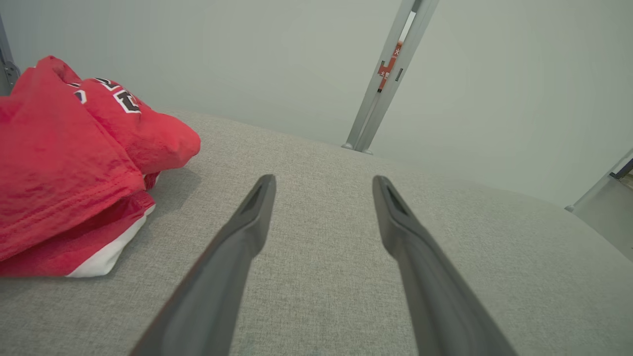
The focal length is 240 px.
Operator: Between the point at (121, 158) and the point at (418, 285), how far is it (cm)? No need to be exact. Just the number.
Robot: 20
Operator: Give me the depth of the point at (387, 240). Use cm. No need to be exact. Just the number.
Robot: 8
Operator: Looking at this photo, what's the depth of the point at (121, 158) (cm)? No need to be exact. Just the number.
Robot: 17
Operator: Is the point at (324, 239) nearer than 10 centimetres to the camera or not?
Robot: No.
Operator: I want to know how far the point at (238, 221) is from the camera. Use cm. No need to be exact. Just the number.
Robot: 8
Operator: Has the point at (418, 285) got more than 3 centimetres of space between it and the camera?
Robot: Yes.
